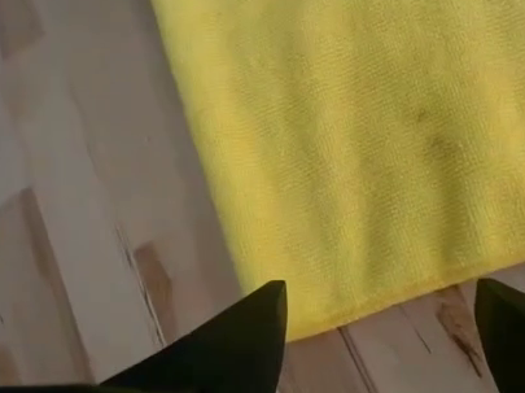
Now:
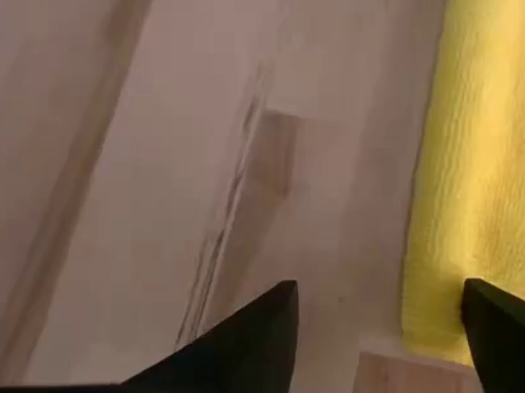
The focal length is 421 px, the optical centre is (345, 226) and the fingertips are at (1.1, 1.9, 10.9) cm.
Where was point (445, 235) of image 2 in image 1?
[252, 261]
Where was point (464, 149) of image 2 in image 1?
[232, 206]
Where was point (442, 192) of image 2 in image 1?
[236, 236]
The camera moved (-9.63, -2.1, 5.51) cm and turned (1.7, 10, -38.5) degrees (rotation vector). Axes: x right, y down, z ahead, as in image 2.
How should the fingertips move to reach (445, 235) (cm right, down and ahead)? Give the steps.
Match in image 1: (252, 261)
Lens distortion: small
Corrected for the turn = (252, 261) rotated by (-1.7, -10, 38.5) degrees = (171, 181)
Parallax in x = 171 − 445 = -274 px
Pixels from centre = 171 − 345 = -174 px
Depth = (focal length × move right − pixels from centre × move ahead) / parallax = (421 × (-9.63) − (-174) × 5.51) / (-274) = (-4054.23 − (-958.74)) / (-274) = -3095.49 / (-274) = 11.3 cm
Right of the camera = (x − centre x) × depth / focal length = (445 − 345) × 11.3 / 421 = 2.7 cm
Down from the camera = (y − centre y) × depth / focal length = (235 − 226) × 11.3 / 421 = 0.2 cm
From the fingertips = (right, down, depth) − fingertips = (2.7, 0.2, 11.3) − (1.1, 1.9, 10.9) = (1.6, -1.7, 0.4) cm
Between the fingers? maybe
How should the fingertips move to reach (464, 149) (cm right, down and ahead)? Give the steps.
Match in image 1: (232, 206)
Lens distortion: small
Corrected for the turn = (232, 206) rotated by (-1.7, -10, 38.5) degrees = (191, 123)
Parallax in x = 191 − 464 = -273 px
Pixels from centre = 191 − 345 = -154 px
Depth = (focal length × move right − pixels from centre × move ahead) / parallax = (421 × (-9.63) − (-154) × 5.51) / (-273) = (-4054.23 − (-848.54)) / (-273) = -3205.69 / (-273) = 11.7 cm
Right of the camera = (x − centre x) × depth / focal length = (464 − 345) × 11.7 / 421 = 3.3 cm
Down from the camera = (y − centre y) × depth / focal length = (149 − 226) × 11.7 / 421 = -2.1 cm
From the fingertips = (right, down, depth) − fingertips = (3.3, -2.1, 11.7) − (1.1, 1.9, 10.9) = (2.2, -4.0, 0.8) cm
Between the fingers? no
